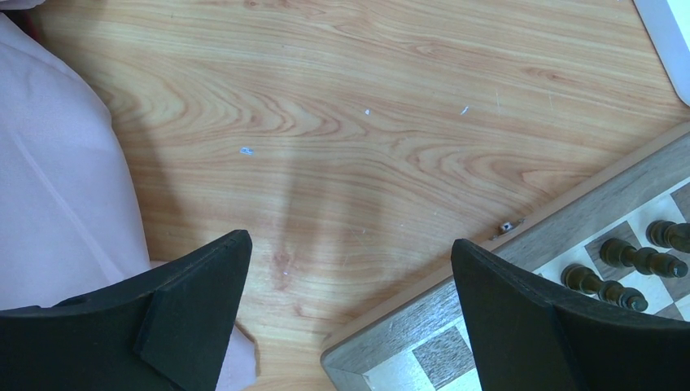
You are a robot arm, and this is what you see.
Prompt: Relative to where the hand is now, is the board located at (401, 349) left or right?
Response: Right

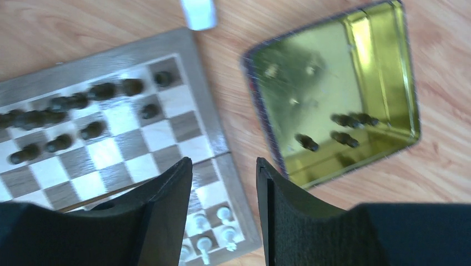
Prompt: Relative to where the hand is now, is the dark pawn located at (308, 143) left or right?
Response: Right

